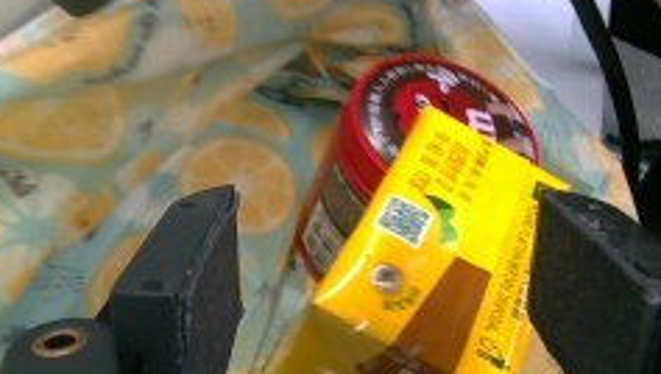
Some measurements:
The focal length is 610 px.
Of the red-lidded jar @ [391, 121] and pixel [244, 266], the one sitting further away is pixel [244, 266].
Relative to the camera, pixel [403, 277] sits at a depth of 11.5 cm.
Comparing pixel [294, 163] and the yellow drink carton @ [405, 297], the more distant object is pixel [294, 163].
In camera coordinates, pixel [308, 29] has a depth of 24.0 cm.
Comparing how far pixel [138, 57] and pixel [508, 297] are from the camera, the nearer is pixel [508, 297].
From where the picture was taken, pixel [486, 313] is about 11.6 cm away.
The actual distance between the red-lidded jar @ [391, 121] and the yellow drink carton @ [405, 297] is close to 8.5 cm.
